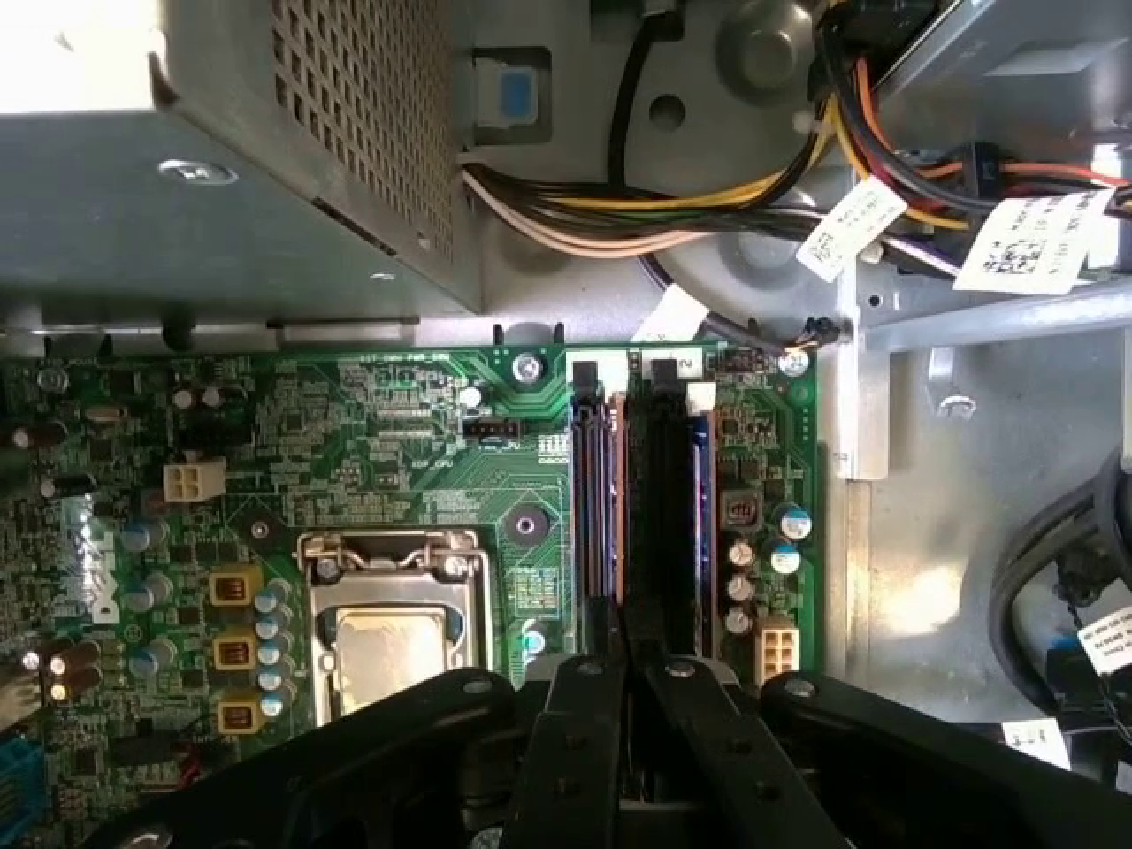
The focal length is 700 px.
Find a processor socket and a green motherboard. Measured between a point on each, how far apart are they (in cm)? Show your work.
Processor socket: pixel (398, 596), depth ≈ 19.1 cm
Green motherboard: pixel (195, 499), depth ≈ 18.6 cm
Offset in the image plane ≈ 6.0 cm
Depth offset = 19.1 - 18.6 = 0.5 cm
Total distance = sqrt(offset in the image plane^2 + depth offset^2) = sqrt(6.0^2 + 0.5^2) = 6.0 cm
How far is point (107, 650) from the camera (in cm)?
19.9
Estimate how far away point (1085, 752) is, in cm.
17.5
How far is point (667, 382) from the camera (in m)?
0.174
